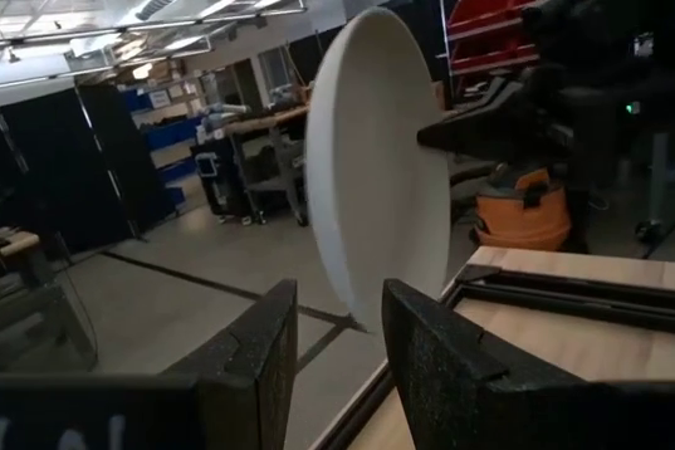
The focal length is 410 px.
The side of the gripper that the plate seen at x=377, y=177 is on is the right.
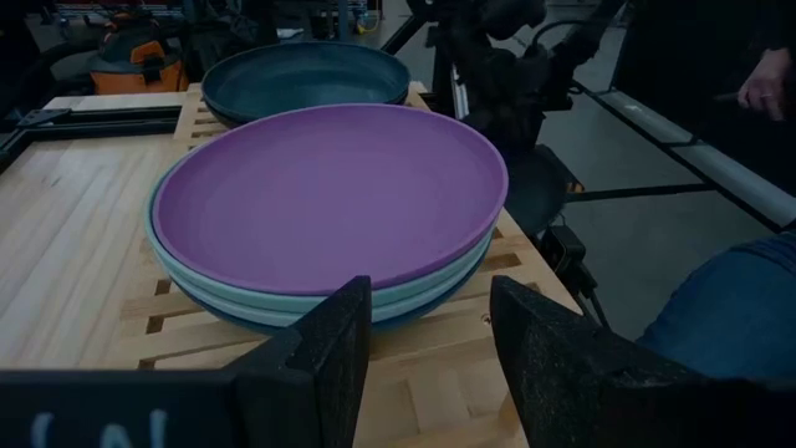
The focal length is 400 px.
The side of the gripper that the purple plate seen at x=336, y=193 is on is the left.
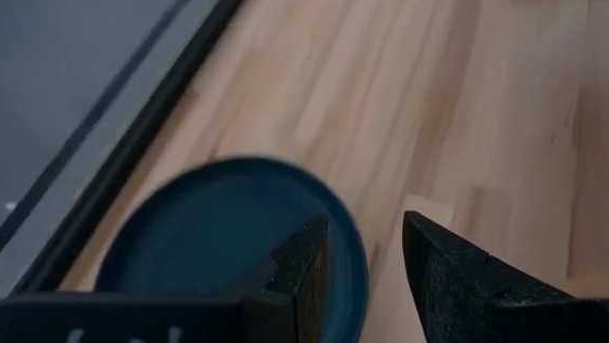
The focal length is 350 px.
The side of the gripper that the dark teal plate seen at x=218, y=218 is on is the left.
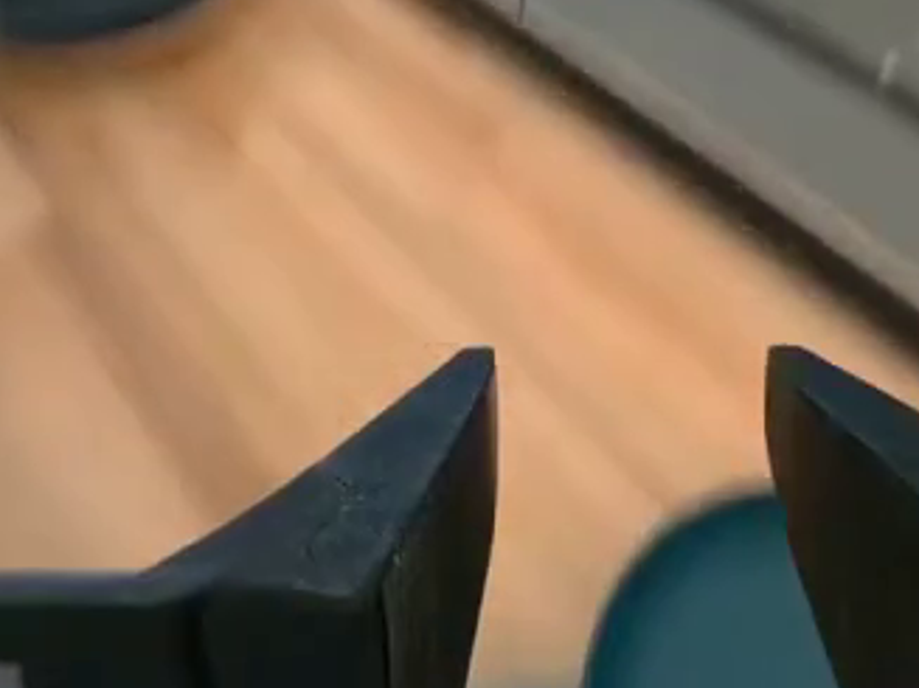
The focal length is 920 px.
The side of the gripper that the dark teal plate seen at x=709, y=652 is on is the right.
